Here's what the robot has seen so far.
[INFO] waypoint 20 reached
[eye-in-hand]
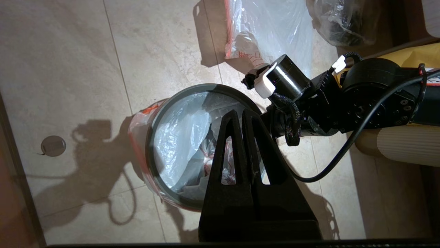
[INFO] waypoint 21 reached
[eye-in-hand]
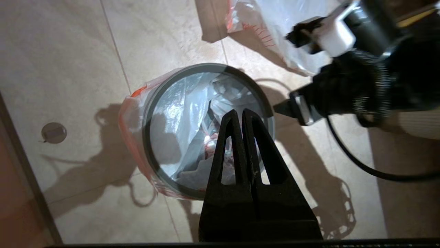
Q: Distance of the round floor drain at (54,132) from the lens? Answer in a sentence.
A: Measured from the camera, the round floor drain at (54,132) is 24.4 inches away.
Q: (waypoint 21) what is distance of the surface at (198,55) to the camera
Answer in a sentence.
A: The z-distance from the camera to the surface at (198,55) is 27.3 inches.
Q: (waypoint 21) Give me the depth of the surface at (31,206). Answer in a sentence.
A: The z-distance from the camera to the surface at (31,206) is 22.8 inches.
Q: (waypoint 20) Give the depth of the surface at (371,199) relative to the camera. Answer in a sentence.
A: The camera sees the surface at (371,199) at a depth of 37.9 inches.
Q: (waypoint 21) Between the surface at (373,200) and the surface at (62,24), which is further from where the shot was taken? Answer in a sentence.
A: Of the surface at (62,24) and the surface at (373,200), the more remote from the camera is the surface at (373,200).
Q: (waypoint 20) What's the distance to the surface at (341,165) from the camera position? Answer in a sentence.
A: The surface at (341,165) has a depth from the camera of 36.7 inches.
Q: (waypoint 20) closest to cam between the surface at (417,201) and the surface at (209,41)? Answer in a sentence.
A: Measured from the camera, the closer of the surface at (417,201) and the surface at (209,41) is the surface at (209,41).
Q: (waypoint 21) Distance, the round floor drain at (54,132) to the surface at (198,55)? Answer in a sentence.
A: The distance from the round floor drain at (54,132) to the surface at (198,55) is 18.3 inches.
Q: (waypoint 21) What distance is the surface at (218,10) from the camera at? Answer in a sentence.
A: The camera sees the surface at (218,10) at a depth of 27.6 inches.
